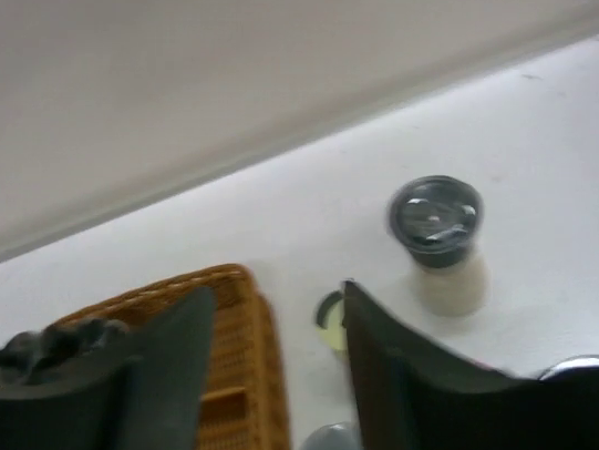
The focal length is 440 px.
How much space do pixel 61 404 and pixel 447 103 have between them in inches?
20.77

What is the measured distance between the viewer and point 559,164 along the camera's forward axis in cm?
42.1

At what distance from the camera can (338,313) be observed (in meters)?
0.314

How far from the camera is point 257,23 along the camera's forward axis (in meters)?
0.454

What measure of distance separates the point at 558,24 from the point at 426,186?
33.5cm

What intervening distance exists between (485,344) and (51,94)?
523mm

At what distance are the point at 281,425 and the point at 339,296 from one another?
0.460ft

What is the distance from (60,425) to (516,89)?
0.539 m

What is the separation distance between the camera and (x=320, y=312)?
1.048 ft

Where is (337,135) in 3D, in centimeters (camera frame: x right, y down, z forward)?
(4.7, -11.1, 55.1)

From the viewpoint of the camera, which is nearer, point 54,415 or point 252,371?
point 54,415

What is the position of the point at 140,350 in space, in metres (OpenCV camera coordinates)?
(-0.032, 0.026, 0.087)

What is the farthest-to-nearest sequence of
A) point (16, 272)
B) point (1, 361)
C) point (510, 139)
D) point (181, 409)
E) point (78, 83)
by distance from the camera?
point (16, 272)
point (78, 83)
point (510, 139)
point (1, 361)
point (181, 409)

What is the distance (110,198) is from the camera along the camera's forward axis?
65.5 cm

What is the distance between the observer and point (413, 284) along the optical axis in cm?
41.5

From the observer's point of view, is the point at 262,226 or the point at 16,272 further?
the point at 16,272

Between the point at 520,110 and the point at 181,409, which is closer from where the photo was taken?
the point at 181,409

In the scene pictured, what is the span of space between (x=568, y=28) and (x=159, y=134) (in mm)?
499

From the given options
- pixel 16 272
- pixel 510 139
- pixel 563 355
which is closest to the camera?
pixel 563 355

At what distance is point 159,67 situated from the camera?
1.583ft

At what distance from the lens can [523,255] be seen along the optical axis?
1.284 ft

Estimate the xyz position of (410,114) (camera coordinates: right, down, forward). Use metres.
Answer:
(0.131, -0.131, 0.522)

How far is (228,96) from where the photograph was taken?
52.8 centimetres
